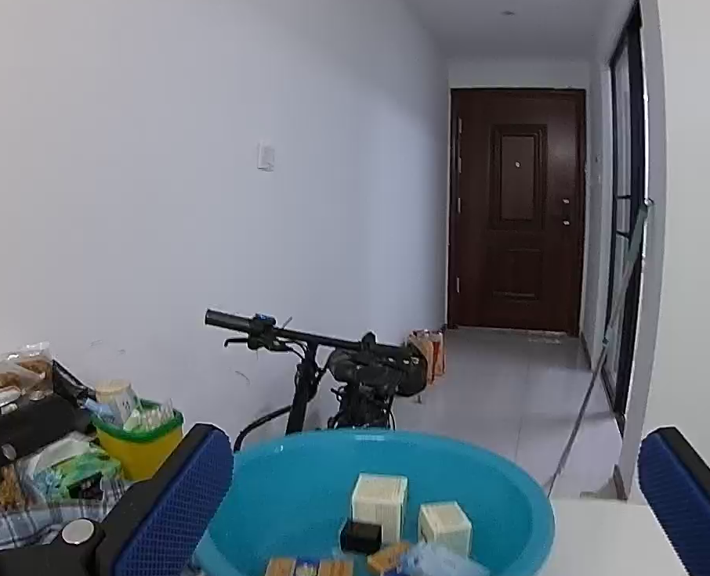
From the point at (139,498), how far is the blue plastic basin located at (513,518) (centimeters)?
43.7 centimeters

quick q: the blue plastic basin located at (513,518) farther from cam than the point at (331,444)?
No

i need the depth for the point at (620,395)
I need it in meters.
2.385 meters

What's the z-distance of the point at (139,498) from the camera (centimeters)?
8.3 centimeters

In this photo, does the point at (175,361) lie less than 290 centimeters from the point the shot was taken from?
Yes

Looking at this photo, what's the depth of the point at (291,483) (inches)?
21.4 inches

